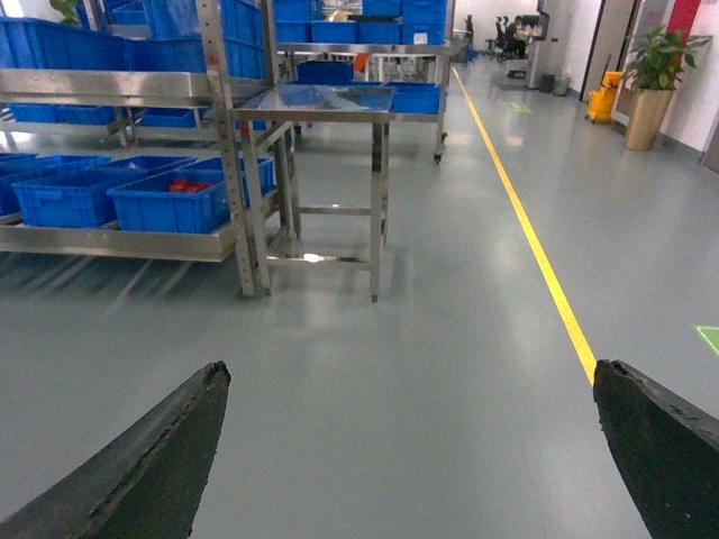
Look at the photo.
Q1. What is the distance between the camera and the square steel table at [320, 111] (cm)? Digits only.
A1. 152.0

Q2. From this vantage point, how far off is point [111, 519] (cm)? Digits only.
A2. 6.2

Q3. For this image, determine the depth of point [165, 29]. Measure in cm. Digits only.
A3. 174.4

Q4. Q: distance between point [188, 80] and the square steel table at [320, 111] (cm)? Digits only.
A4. 41.8

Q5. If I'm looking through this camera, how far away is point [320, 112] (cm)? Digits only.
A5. 151.7

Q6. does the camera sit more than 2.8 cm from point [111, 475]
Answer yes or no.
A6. yes

